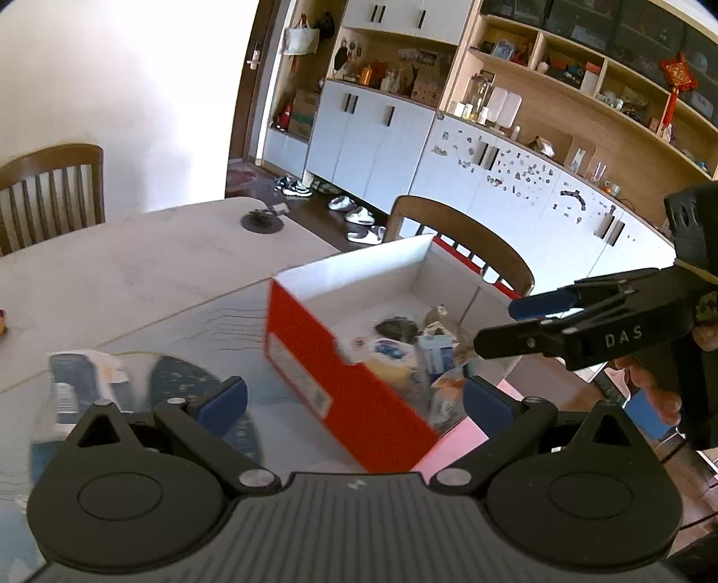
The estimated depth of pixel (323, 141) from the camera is 2.4 meters.
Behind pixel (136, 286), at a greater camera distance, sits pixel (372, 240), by 1.9 meters.
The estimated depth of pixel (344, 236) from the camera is 2.3 meters.
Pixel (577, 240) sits 1.5 meters from the camera.
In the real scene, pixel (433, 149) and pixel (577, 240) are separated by 1.0 meters, point to point.
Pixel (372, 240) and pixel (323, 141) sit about 0.9 meters from each other.
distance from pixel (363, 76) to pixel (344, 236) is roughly 1.3 meters
